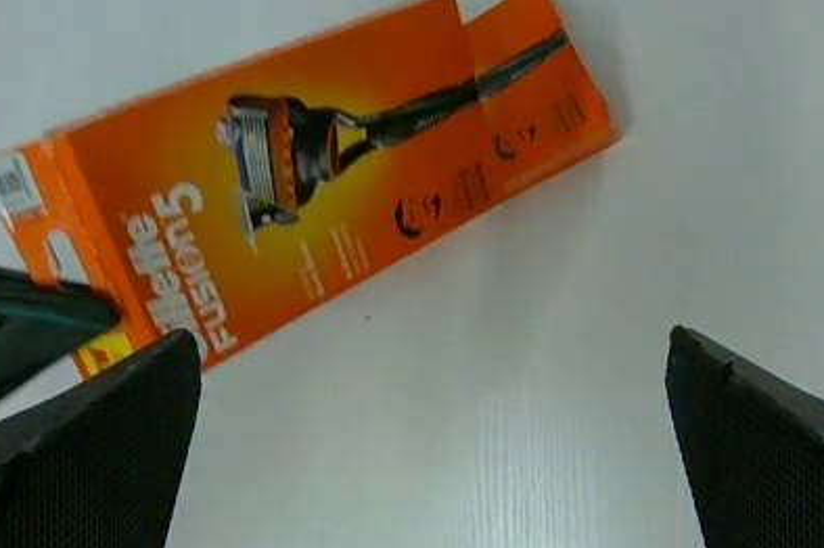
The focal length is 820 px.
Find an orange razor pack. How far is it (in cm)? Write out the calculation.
Pixel: (239, 195)
Opposite edges: (259, 57), (355, 282)
Apparent size = sqrt((355 - 259)**2 + (282 - 57)**2) = 245 px
Physical size ~ 9.8 cm
Distance = focal length * physical size / apparent size = 820 * 9.8 / 245 = 32.8 cm
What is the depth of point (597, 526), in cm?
40.7
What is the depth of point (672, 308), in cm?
41.4
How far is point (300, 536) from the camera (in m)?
0.47
